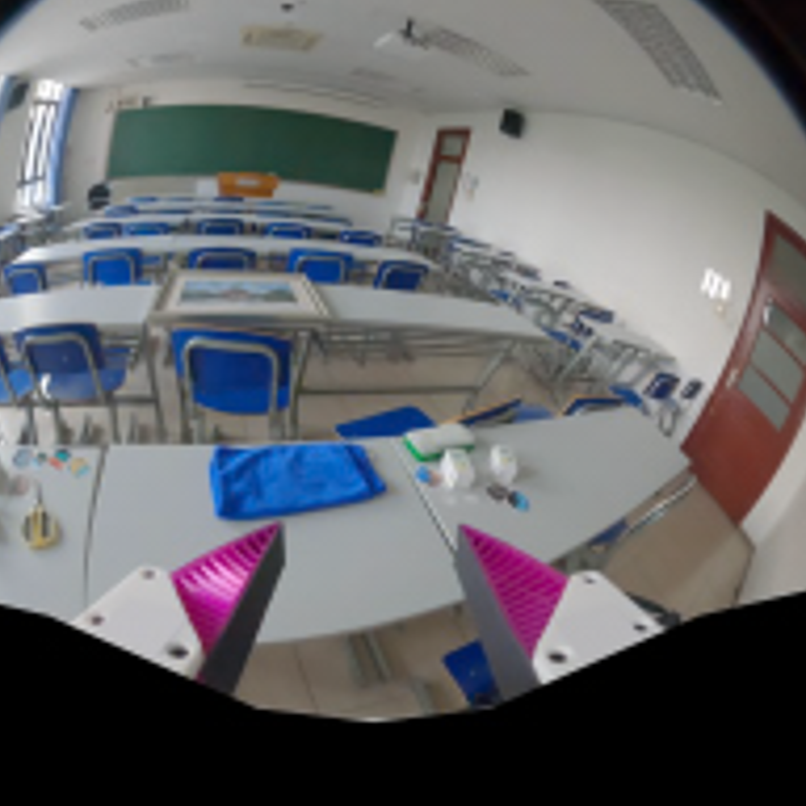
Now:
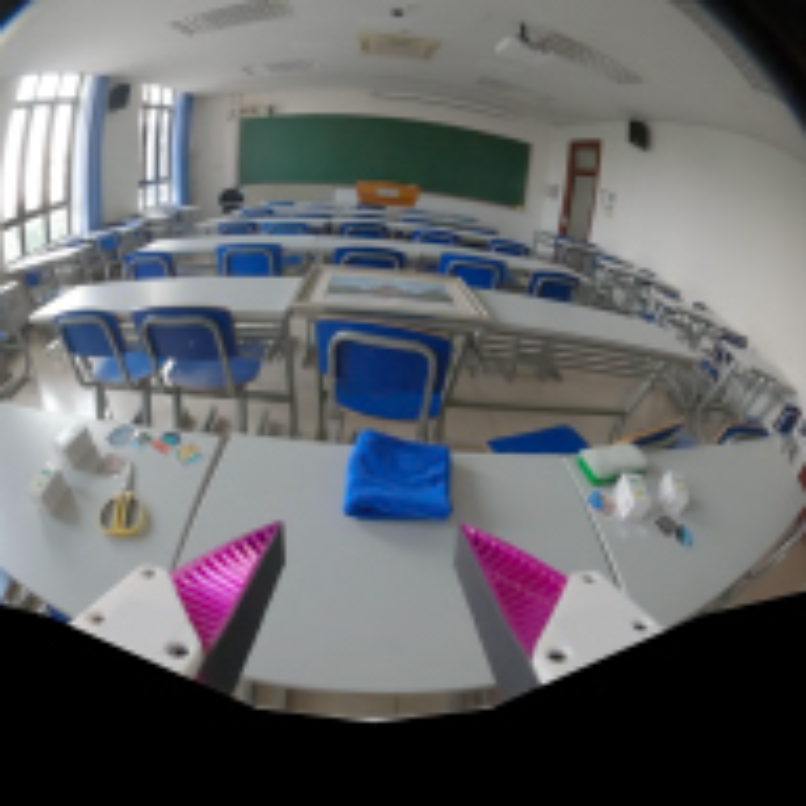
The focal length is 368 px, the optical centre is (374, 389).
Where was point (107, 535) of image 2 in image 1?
[30, 547]
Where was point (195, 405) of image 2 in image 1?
[71, 415]
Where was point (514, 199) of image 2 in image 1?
[374, 185]
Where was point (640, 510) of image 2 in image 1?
[464, 480]
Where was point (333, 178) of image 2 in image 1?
[197, 169]
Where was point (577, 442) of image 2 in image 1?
[422, 421]
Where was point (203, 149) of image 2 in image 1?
[79, 144]
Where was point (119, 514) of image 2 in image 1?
[36, 527]
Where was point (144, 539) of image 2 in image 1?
[60, 547]
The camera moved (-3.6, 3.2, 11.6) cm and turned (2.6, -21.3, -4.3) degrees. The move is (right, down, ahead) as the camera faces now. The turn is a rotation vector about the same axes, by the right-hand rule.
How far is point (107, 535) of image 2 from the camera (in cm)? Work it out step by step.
Match in image 1: (30, 547)
Lens distortion: too large to triangulate
Estimated depth ≈ 38.2 cm
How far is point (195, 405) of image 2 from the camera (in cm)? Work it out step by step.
Match in image 1: (71, 415)
Lens distortion: too large to triangulate
Estimated depth ≈ 188.1 cm
